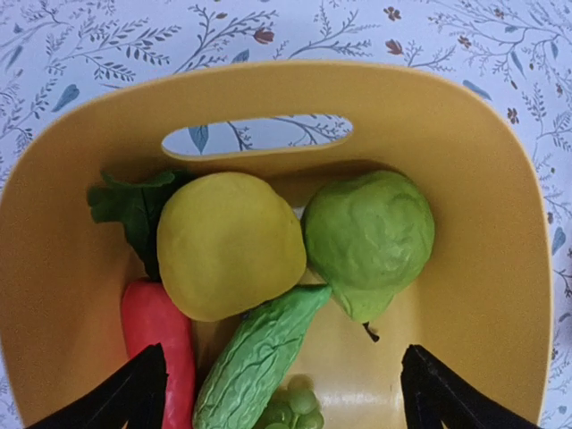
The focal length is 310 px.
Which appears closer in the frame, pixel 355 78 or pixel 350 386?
pixel 355 78

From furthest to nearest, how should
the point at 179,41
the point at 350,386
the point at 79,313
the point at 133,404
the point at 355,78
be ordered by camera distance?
the point at 179,41 → the point at 350,386 → the point at 79,313 → the point at 355,78 → the point at 133,404

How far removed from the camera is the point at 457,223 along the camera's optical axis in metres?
0.135

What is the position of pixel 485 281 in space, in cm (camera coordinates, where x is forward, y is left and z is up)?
(11.8, -9.4, -3.3)

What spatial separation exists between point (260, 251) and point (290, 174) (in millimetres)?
59

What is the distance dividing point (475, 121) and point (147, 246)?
171 millimetres

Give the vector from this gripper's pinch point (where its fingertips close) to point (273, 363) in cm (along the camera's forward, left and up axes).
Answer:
(5.6, 0.5, -3.0)

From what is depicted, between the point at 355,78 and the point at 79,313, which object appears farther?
the point at 79,313

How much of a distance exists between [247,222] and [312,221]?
1.42 inches

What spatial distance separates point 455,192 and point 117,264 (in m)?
0.188

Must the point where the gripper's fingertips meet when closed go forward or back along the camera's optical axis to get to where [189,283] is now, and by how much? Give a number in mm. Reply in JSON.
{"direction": "forward", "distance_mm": 30}

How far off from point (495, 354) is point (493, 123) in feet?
0.338

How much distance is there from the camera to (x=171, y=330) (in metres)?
0.153

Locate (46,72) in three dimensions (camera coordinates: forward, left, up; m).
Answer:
(0.204, 0.220, 0.128)

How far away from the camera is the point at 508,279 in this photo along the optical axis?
4.03 inches

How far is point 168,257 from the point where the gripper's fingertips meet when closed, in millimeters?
68

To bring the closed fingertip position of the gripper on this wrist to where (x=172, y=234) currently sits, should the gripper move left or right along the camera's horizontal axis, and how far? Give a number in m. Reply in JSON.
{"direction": "left", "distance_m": 0.049}

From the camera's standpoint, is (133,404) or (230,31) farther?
(230,31)

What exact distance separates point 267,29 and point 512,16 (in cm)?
28.2

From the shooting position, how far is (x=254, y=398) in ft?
0.484

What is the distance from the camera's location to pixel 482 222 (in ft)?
0.384

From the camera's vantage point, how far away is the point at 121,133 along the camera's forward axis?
10.2 centimetres

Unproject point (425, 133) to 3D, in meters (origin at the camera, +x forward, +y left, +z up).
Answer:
(0.116, -0.060, 0.032)

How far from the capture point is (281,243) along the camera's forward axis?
13.4cm

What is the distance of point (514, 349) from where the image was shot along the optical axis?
0.316ft

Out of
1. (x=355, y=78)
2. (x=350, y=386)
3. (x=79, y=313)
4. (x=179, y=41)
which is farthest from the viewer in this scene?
(x=179, y=41)

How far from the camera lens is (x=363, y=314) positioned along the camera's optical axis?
0.169 metres
